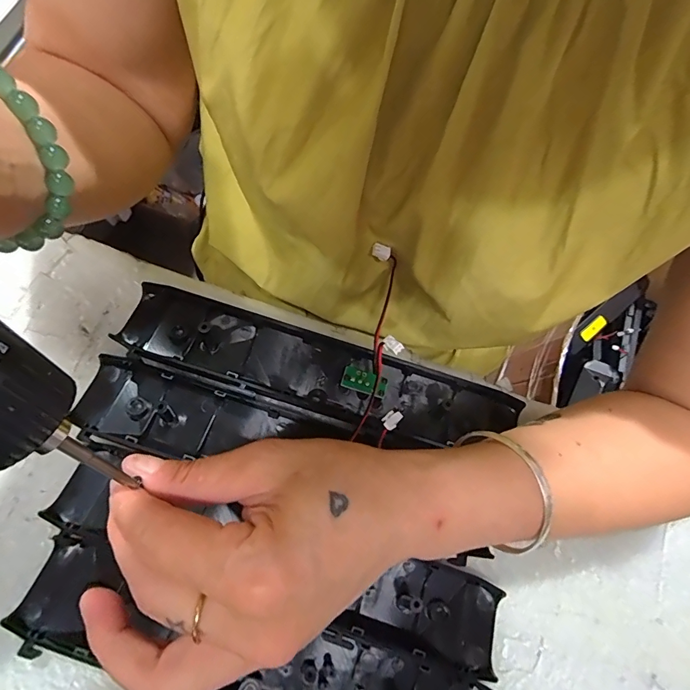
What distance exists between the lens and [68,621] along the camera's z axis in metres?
0.229

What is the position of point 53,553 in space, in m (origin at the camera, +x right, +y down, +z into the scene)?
(-0.174, 0.125, 0.244)

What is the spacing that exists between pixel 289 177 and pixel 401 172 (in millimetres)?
49

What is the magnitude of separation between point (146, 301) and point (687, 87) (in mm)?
298

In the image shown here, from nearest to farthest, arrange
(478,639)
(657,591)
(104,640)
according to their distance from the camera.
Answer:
1. (104,640)
2. (478,639)
3. (657,591)

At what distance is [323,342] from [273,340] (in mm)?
37

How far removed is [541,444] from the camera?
207 millimetres

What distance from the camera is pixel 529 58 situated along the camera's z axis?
127mm

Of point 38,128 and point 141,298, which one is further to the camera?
point 141,298

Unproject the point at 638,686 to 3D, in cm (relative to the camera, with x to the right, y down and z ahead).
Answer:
(18.6, 21.7, 25.8)

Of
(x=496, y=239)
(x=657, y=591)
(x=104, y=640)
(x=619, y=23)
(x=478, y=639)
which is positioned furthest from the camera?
(x=657, y=591)

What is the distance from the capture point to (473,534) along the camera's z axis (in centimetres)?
17.4

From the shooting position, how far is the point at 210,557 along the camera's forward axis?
4.89 inches

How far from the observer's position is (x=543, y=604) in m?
0.266

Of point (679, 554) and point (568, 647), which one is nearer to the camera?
point (568, 647)

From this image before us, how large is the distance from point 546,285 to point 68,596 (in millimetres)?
315

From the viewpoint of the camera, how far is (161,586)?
0.137 m

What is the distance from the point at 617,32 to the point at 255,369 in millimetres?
246

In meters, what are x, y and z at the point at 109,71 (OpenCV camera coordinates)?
(-0.129, -0.150, 0.223)

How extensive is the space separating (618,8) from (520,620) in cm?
31.0

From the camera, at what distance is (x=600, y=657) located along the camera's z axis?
0.259m

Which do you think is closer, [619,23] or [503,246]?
[619,23]

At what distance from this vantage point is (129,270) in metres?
0.295
